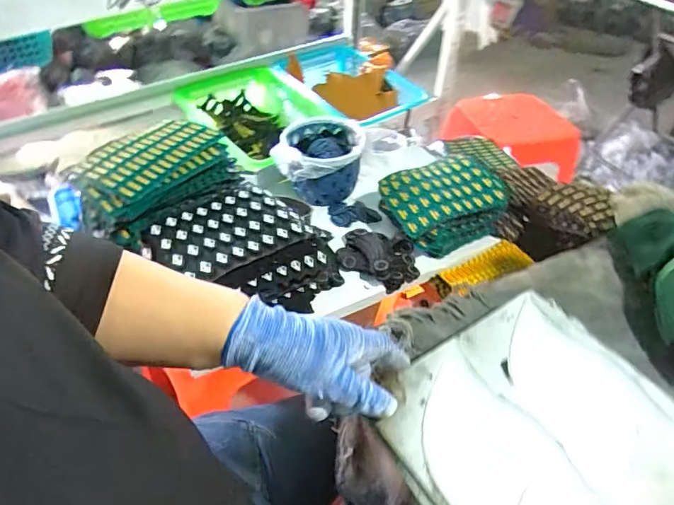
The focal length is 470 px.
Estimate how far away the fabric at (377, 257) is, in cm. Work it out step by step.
Edges: (336, 261), (415, 261)
Actual size: about 14.3 cm
Size in pixels = 415 - 336 = 79 px
Distance from the camera = focal length * actual size / size in pixels = 470 * 14.3 / 79 = 85.1 cm
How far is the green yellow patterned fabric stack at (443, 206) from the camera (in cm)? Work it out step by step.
Edges: (379, 206), (507, 206)
Actual size: about 25.0 cm
Size in pixels = 507 - 379 = 128 px
Distance from the camera = focal length * actual size / size in pixels = 470 * 25.0 / 128 = 91.8 cm
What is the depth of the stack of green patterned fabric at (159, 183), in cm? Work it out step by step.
Edges: (83, 227), (219, 131)
Actual size: about 25.1 cm
Size in pixels = sqrt((219 - 83)^2 + (227 - 131)^2) = 166 px
Distance from the camera = focal length * actual size / size in pixels = 470 * 25.1 / 166 = 71.1 cm
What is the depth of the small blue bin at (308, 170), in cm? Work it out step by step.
Edges: (270, 154), (362, 154)
Actual size: about 19.7 cm
Size in pixels = 362 - 270 = 92 px
Distance from the camera = focal length * actual size / size in pixels = 470 * 19.7 / 92 = 100.6 cm
